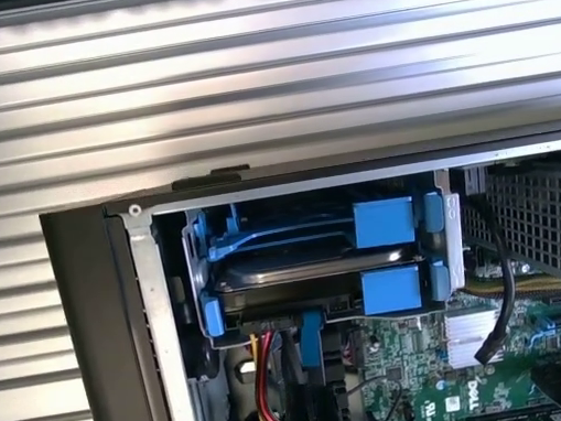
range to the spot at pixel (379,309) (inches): 7.9
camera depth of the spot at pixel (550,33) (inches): 13.6
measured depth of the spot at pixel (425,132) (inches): 13.8
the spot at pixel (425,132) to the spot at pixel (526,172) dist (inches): 5.4
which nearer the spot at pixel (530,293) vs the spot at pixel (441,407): spot at pixel (530,293)
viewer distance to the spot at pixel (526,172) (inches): 8.7
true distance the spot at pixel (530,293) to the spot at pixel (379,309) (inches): 4.9
